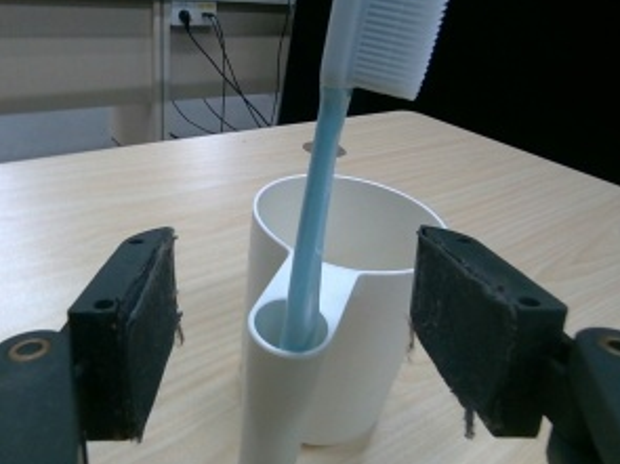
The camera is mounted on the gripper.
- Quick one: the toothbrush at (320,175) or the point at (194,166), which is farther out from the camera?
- The point at (194,166) is more distant.
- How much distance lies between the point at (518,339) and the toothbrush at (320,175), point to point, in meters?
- My estimate is 0.046 m.
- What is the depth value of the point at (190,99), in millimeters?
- It's about 1680 mm away.
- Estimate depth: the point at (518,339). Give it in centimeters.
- 7.1 cm.
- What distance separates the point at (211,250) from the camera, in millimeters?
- 314 mm from the camera.
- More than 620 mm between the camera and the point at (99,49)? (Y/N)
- Y
